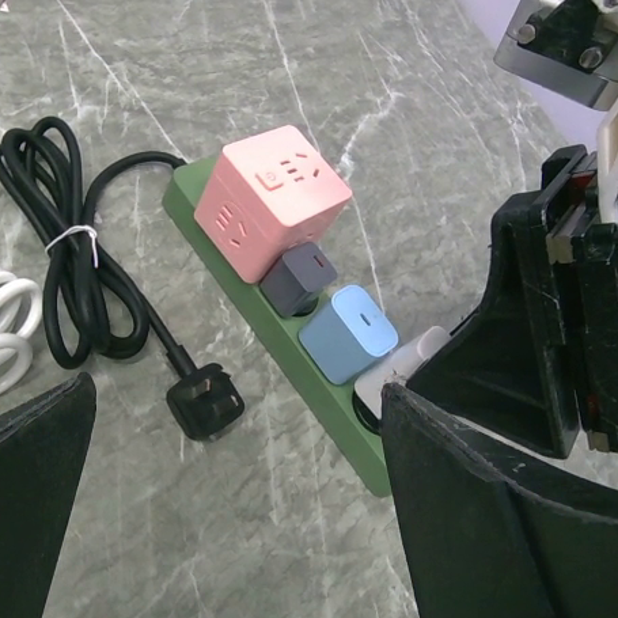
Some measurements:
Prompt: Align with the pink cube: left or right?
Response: I'm going with right.

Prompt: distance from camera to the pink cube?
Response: Roughly 28.5 centimeters from the viewpoint.

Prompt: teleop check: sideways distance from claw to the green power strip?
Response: Maybe 4.9 centimeters to the right.

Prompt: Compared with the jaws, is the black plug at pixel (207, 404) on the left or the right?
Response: I'm going with left.

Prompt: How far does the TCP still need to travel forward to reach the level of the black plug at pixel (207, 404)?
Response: I'd say 7.2 centimeters.

